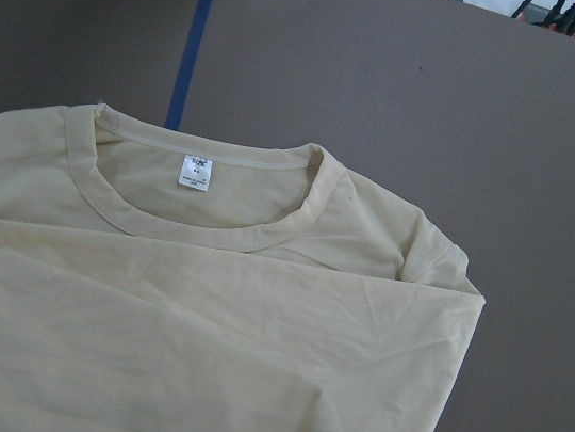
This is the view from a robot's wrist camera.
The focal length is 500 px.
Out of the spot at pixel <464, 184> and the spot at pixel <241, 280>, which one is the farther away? the spot at pixel <464, 184>
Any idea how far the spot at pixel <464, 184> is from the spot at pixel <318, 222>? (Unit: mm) 129mm
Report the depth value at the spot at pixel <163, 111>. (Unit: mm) 363mm
